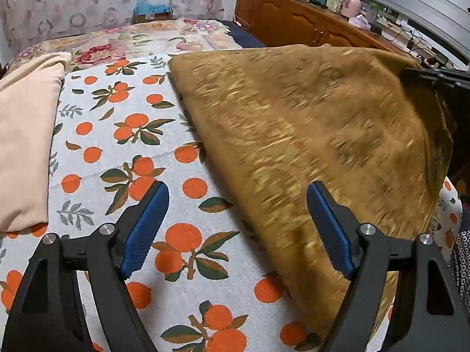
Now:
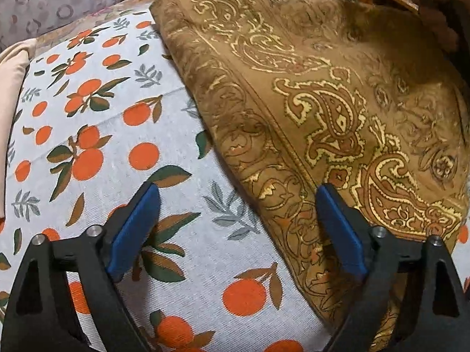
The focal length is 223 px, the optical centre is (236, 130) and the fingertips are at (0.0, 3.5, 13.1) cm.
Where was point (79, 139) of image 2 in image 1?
[134, 167]
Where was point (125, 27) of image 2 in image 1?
[162, 67]
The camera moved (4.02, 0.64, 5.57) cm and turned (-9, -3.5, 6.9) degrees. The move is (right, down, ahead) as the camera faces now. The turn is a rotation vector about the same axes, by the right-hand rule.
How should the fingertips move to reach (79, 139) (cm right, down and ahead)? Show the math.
In image 1: (134, 167)
Lens distortion: too large to triangulate
Estimated depth ≈ 13.7 cm
Right of the camera ≈ -11.9 cm
Down from the camera ≈ 0.7 cm
Offset = (right, down, depth) − fingertips = (-11.9, 0.7, 13.7) − (0.0, 3.5, 13.1) = (-11.9, -2.8, 0.6) cm
Between the fingers? no
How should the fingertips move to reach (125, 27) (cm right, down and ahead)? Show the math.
In image 1: (162, 67)
Lens distortion: too large to triangulate
Estimated depth ≈ 23.1 cm
Right of the camera ≈ -13.9 cm
Down from the camera ≈ -13.0 cm
Offset = (right, down, depth) − fingertips = (-13.9, -13.0, 23.1) − (0.0, 3.5, 13.1) = (-13.9, -16.5, 10.0) cm
Between the fingers? no
